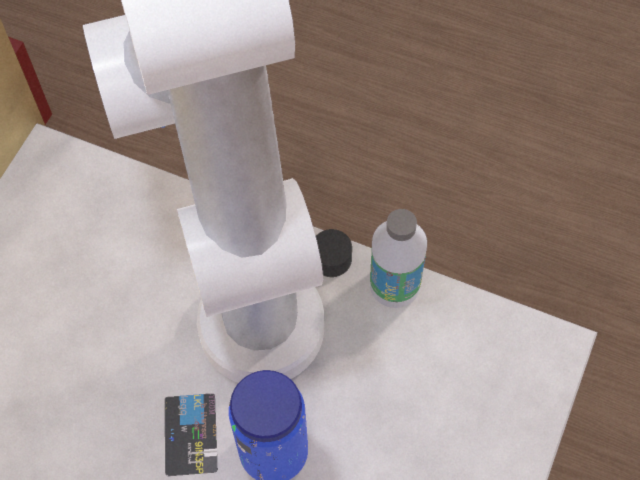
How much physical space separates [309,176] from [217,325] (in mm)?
914

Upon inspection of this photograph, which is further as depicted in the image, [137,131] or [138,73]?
[137,131]

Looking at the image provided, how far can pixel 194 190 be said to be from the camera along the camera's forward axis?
947 millimetres

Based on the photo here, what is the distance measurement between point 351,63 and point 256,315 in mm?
1183

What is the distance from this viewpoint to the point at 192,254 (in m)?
0.982

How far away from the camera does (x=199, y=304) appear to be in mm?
1191

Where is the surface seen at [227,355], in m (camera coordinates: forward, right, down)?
(1.159, -0.097, 0.121)

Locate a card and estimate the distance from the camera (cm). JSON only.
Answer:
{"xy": [190, 434], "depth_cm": 115.5}

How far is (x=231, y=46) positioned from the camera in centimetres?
79.1

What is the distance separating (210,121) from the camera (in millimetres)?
857

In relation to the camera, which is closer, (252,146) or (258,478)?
(252,146)

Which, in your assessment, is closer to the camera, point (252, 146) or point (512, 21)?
point (252, 146)

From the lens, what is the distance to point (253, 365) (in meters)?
1.154

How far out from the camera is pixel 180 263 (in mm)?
1249

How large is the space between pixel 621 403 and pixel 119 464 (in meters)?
1.002

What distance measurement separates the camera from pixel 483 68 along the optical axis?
217.0 centimetres

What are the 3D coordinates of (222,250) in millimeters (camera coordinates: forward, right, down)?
(985, -87, 9)

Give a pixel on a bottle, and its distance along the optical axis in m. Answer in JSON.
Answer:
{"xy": [397, 260], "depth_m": 1.126}

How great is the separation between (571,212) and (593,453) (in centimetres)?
45.1
